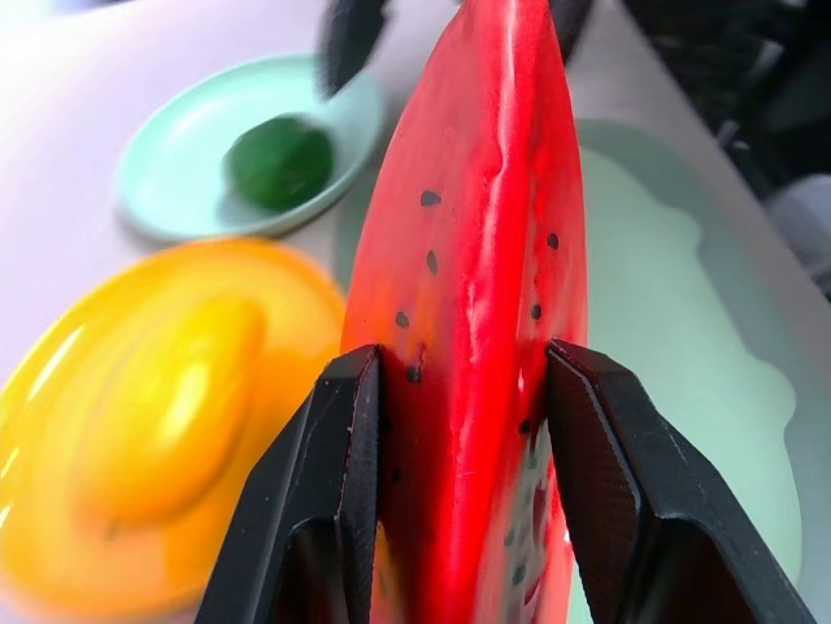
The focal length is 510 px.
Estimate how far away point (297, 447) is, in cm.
6.8
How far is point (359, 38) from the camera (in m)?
0.205
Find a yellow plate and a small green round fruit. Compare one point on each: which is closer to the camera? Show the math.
Yellow plate: pixel (143, 410), depth: about 23.0 cm
Small green round fruit: pixel (281, 163), depth: about 29.9 cm
Compare the depths: 23.0 < 29.9
Closer to the camera: yellow plate
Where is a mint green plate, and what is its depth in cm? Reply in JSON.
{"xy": [177, 195], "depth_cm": 33.9}
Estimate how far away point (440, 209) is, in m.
0.089
